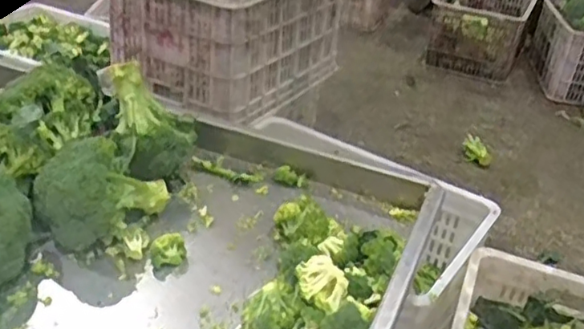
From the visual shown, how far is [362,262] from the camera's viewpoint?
715 mm

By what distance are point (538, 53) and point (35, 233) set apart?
183.9 centimetres

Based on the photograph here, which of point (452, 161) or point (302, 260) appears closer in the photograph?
point (302, 260)

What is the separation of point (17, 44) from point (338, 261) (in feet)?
4.131

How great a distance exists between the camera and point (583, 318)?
3.323ft

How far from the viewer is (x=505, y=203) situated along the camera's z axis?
5.516 ft

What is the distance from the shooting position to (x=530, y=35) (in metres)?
2.125

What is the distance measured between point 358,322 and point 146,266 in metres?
0.259

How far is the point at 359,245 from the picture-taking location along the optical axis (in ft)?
2.378

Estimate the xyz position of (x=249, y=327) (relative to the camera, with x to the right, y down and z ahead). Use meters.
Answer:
(-0.044, 0.168, 0.640)

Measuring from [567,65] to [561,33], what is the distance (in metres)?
0.104

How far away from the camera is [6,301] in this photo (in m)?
0.656

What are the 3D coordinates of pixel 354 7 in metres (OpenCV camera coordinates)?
(0.235, -0.592, 2.338)

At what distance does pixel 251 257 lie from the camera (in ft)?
2.470

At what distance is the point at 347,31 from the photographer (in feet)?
7.700

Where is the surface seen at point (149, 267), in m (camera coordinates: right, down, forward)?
(-0.164, 0.119, 0.717)

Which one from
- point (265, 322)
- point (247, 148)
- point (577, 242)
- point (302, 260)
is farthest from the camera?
point (577, 242)

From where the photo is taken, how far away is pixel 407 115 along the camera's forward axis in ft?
6.181

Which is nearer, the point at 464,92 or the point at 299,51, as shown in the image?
the point at 299,51

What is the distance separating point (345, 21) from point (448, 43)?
419 millimetres

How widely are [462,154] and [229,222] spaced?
1125 mm

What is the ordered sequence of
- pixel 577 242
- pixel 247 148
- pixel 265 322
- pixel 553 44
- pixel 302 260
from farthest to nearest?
pixel 553 44
pixel 577 242
pixel 247 148
pixel 302 260
pixel 265 322

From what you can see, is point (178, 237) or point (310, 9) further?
point (310, 9)
